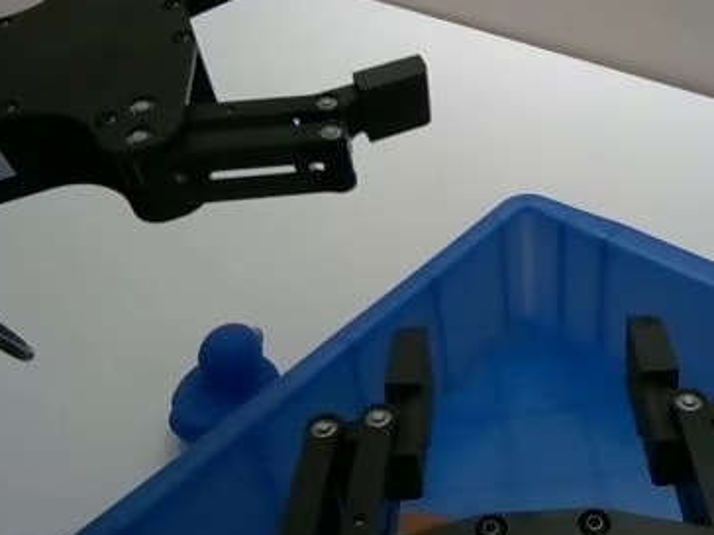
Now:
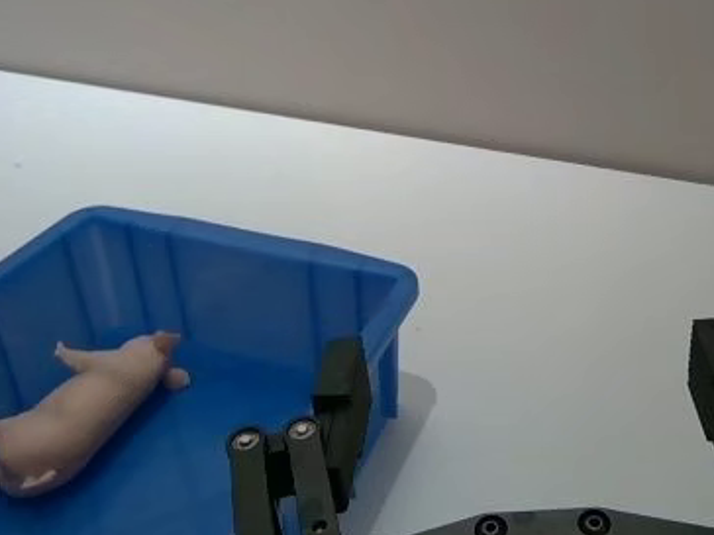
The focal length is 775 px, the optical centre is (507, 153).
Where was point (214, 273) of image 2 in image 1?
[646, 290]
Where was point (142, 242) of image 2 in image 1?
[573, 240]
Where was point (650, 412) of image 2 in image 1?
out of view
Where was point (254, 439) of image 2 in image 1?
on the gripper
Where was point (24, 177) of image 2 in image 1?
[438, 125]
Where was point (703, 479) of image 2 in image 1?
out of view
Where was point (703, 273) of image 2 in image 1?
out of view
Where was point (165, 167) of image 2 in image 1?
[566, 133]
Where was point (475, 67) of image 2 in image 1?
out of view
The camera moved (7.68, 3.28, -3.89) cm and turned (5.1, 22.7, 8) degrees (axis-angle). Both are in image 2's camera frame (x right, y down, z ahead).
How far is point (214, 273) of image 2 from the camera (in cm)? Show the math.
Match in image 1: (646, 290)
Lens distortion: small
With the camera's turn undone = (646, 290) rotated by (-5.1, -22.7, -8) degrees = (359, 364)
Parallax in x = 359 − 214 = 145 px
Pixels from centre = 359 − 507 = -148 px
Depth = (focal length × move right − pixels from centre × move ahead) ÷ parallax = (775 × 7.68 − (-148) × (-3.89)) ÷ 145 = (5952 − 575.72) ÷ 145 = 5376.28 ÷ 145 = 37.1 cm
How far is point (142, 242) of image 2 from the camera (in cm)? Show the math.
Match in image 1: (573, 240)
Lens distortion: small
With the camera's turn undone = (573, 240) rotated by (-5.1, -22.7, -8) degrees = (275, 329)
Parallax in x = 275 − 142 = 133 px
Pixels from centre = 275 − 507 = -232 px
Depth = (focal length × move right − pixels from centre × move ahead) ÷ parallax = (775 × 7.68 − (-232) × (-3.89)) ÷ 133 = (5952 − 902.48) ÷ 133 = 5049.52 ÷ 133 = 38.0 cm
